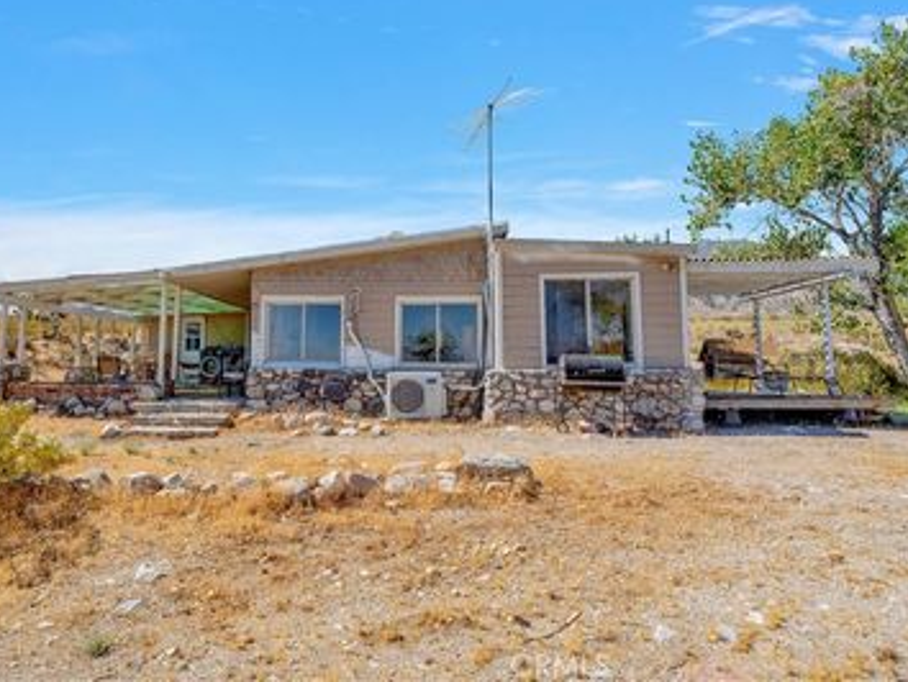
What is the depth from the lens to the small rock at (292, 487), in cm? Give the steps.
Edges: (271, 488), (311, 488)
Physical size across the line of sight ≈ 35.1 cm
Size in pixels = 311 - 271 = 40 px
Focal length ≈ 760 px
Depth = focal length · physical size / size in pixels = 760 · 35.1 / 40 = 666.9 cm
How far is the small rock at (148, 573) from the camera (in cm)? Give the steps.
Edges: (132, 572), (169, 572)
Physical size across the line of sight ≈ 25.9 cm
Size in pixels = 169 - 132 = 37 px
Depth = focal length · physical size / size in pixels = 760 · 25.9 / 37 = 532.0 cm
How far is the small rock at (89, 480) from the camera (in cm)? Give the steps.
Edges: (73, 483), (109, 475)
Physical size across the line of sight ≈ 34.8 cm
Size in pixels = √((109 - 73)² + (483 - 475)²) = 37 px
Depth = focal length · physical size / size in pixels = 760 · 34.8 / 37 = 714.8 cm
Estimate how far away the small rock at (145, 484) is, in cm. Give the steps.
Edges: (126, 482), (163, 482)
Physical size across the line of sight ≈ 34.1 cm
Size in pixels = 163 - 126 = 37 px
Depth = focal length · physical size / size in pixels = 760 · 34.1 / 37 = 700.4 cm
